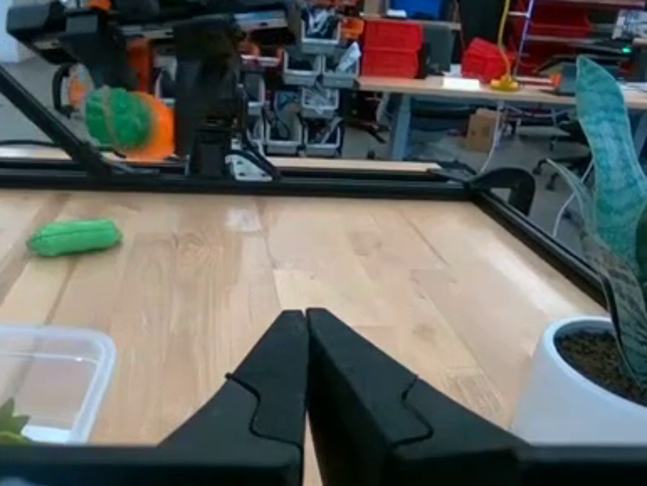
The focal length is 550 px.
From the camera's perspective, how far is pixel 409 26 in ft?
7.744

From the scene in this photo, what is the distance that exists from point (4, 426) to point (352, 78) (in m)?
2.001

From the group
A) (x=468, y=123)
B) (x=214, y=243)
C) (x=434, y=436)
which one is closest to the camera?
(x=434, y=436)

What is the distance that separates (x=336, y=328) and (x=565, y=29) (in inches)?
166.05

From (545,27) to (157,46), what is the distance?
391.8 centimetres

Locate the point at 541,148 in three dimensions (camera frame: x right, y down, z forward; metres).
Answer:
(1.483, -0.648, 3.966)

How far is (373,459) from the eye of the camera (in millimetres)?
65

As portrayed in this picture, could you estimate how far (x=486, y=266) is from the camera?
57.2cm

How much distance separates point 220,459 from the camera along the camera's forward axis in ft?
0.112

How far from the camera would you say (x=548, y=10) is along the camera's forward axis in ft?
12.069

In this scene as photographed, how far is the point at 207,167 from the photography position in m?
0.665

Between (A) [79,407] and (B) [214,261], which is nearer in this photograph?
(A) [79,407]

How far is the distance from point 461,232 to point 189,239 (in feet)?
1.026

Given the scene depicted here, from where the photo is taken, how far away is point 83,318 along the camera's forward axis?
0.388 meters

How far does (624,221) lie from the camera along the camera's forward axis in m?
0.288

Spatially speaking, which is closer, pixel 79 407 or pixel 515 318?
pixel 79 407

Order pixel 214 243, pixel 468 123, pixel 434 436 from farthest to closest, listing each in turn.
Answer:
1. pixel 468 123
2. pixel 214 243
3. pixel 434 436

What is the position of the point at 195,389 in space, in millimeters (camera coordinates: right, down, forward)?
(-81, 93, 338)

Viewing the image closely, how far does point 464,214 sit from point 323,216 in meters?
0.186

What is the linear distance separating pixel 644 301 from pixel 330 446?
0.226 meters

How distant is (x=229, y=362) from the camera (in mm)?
369

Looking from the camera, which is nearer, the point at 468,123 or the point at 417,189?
the point at 417,189

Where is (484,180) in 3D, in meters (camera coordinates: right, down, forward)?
(0.207, -0.081, 0.743)
